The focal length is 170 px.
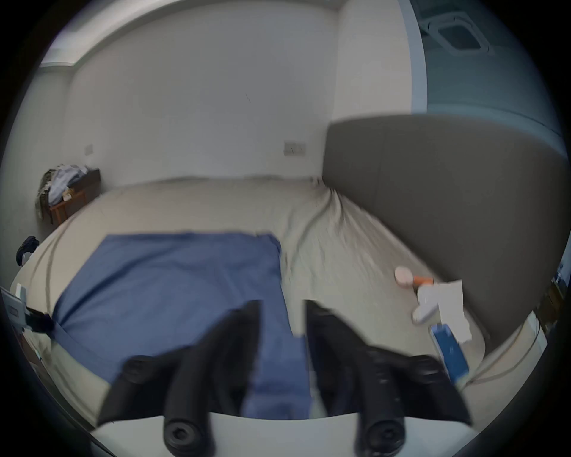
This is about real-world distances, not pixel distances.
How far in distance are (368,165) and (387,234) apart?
1.146ft

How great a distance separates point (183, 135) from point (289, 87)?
910mm

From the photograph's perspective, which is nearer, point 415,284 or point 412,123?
point 415,284

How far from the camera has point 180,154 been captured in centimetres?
111.3

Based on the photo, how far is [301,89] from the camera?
101.3cm

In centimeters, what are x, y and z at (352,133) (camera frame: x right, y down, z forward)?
(37.9, -54.6, 81.4)

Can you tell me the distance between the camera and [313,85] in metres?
1.004

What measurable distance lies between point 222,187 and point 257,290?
0.832 m

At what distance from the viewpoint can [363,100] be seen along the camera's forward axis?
746 millimetres

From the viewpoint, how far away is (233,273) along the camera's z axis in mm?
360

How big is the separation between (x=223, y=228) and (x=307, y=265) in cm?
31.1

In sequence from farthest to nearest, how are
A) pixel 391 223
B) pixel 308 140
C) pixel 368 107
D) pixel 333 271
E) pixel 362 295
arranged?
1. pixel 308 140
2. pixel 368 107
3. pixel 391 223
4. pixel 333 271
5. pixel 362 295

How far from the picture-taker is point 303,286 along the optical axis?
35.9 cm

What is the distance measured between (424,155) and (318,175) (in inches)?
40.73

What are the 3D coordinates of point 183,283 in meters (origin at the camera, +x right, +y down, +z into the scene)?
(-0.232, 0.125, 0.326)

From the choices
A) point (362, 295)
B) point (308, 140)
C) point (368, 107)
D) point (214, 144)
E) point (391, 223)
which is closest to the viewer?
point (362, 295)

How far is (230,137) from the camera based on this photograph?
1.129 metres

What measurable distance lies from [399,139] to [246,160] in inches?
42.48

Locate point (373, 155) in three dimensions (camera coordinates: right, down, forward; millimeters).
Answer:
(403, -339, 663)

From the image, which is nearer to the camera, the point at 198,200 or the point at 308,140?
the point at 198,200

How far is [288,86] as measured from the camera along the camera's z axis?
994 millimetres

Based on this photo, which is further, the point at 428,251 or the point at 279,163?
the point at 279,163

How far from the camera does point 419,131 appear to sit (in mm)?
384
